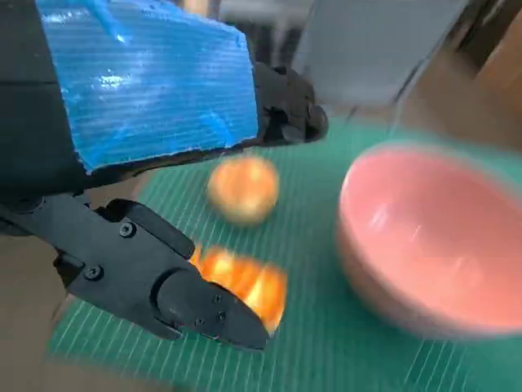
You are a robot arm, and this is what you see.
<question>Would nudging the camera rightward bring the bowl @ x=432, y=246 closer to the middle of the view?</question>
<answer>yes</answer>
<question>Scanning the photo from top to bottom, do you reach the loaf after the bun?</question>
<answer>yes</answer>
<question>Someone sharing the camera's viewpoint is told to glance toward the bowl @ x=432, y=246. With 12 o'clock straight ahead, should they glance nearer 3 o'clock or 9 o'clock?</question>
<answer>3 o'clock</answer>
